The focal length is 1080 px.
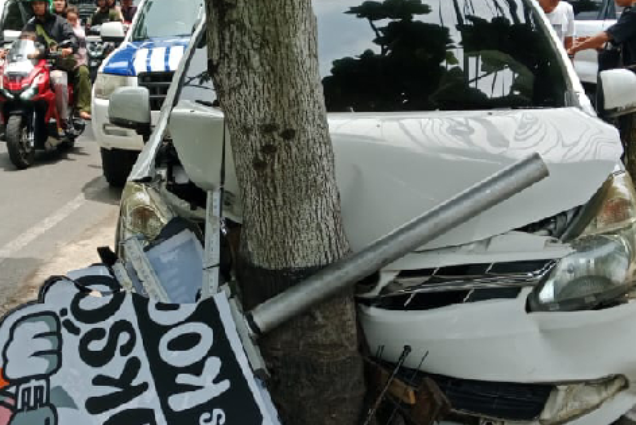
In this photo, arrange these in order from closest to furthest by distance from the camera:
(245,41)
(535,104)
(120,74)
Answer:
(245,41), (535,104), (120,74)

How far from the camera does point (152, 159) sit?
4672 millimetres

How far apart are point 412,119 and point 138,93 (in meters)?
1.57

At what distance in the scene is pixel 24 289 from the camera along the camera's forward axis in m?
6.83

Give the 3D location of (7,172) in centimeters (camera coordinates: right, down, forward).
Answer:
(-322, -42, 1110)

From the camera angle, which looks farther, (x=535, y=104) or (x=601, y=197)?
(x=535, y=104)

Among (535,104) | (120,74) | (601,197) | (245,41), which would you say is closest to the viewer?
(245,41)

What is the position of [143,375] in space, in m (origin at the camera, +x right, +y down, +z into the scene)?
(-0.56, 0.53, 3.46)

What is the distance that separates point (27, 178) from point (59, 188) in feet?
2.10

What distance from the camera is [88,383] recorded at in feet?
11.4

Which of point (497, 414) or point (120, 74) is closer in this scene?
point (497, 414)

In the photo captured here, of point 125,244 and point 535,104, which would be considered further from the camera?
point 535,104

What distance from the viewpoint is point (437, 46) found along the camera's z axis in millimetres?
5121

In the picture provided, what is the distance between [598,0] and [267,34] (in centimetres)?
937

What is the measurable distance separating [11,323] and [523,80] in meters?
2.57

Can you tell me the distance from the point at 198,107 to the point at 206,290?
3.44ft

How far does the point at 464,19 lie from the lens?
17.3ft

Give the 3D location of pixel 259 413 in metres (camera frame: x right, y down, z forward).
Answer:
(-0.18, 0.62, 3.34)

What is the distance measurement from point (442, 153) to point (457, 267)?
1.42ft

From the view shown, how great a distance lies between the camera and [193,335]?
3.50 m

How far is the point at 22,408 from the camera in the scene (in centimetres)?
347

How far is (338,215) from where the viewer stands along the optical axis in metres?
3.60

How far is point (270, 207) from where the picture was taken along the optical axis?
3.52 meters
